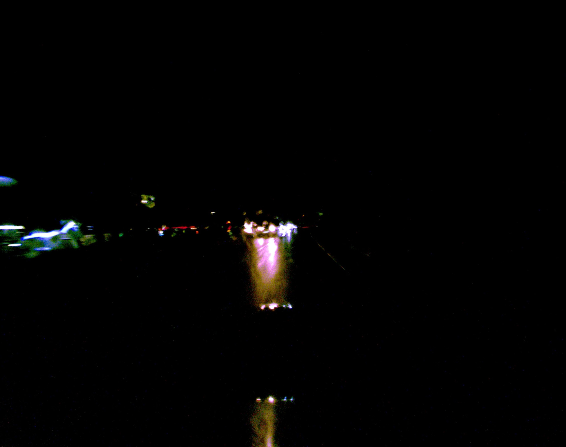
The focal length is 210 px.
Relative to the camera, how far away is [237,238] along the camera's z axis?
2066 cm

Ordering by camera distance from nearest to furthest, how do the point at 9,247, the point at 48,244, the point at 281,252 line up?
1. the point at 281,252
2. the point at 48,244
3. the point at 9,247

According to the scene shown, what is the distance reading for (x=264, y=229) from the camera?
26.7 metres

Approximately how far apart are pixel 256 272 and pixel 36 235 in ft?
246

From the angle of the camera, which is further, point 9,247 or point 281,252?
point 9,247

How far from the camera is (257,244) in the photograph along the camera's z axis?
50.5ft

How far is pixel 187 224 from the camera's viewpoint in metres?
59.8

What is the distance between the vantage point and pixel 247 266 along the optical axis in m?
7.61

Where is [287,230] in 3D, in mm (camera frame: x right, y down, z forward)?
(91, 1990, 50215)

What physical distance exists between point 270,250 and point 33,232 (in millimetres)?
71855

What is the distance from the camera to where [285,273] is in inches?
267

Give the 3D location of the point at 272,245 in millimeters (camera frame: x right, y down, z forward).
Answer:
(-1014, 1604, 14968)

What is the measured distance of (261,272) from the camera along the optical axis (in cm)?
674

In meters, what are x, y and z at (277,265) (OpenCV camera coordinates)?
(-0.35, 1.55, 7.79)

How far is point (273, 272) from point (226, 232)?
16260 mm

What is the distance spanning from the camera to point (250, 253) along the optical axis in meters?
10.7

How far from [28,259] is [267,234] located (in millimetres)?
31690

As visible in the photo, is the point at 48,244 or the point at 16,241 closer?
the point at 48,244

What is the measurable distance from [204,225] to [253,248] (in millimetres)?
63120

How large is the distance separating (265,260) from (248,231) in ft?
105

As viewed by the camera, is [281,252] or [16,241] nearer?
[281,252]

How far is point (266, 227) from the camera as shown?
87.4 ft

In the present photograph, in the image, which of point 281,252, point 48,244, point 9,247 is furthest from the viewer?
point 9,247
